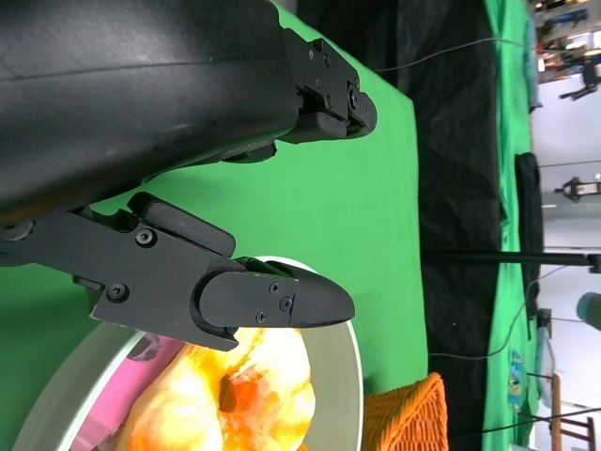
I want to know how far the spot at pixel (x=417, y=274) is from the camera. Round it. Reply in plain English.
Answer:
The image puts the spot at pixel (x=417, y=274) at a depth of 60 centimetres.
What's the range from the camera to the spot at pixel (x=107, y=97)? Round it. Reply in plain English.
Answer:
The range from the camera to the spot at pixel (x=107, y=97) is 6 centimetres.
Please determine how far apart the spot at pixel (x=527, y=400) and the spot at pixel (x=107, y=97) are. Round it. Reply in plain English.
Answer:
Measured in 3D, the distance from the spot at pixel (x=527, y=400) to the spot at pixel (x=107, y=97) is 132 centimetres.
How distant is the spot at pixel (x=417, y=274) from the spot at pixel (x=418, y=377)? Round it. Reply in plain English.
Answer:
Taking depth into account, the spot at pixel (x=418, y=377) and the spot at pixel (x=417, y=274) are 16 centimetres apart.
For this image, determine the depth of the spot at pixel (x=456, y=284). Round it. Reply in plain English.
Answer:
Relative to the camera, the spot at pixel (x=456, y=284) sits at a depth of 84 centimetres.
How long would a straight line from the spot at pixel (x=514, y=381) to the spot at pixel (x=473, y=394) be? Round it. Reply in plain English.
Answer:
The spot at pixel (x=473, y=394) lies at a distance from the spot at pixel (x=514, y=381) of about 13 centimetres.
